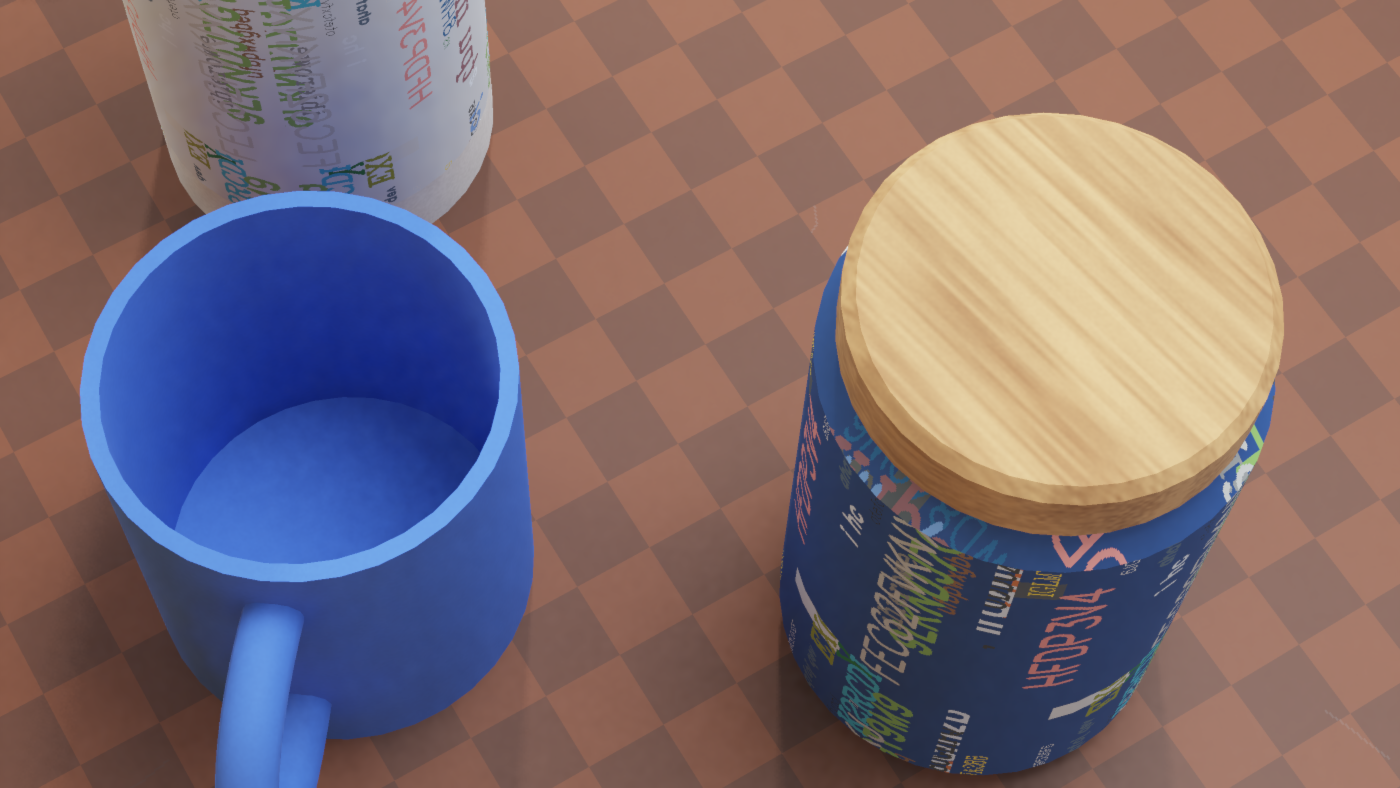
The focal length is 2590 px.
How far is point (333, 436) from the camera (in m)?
0.490
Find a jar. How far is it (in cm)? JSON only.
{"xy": [1021, 436], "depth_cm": 36.3}
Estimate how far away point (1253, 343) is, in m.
0.370
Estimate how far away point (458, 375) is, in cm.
46.6
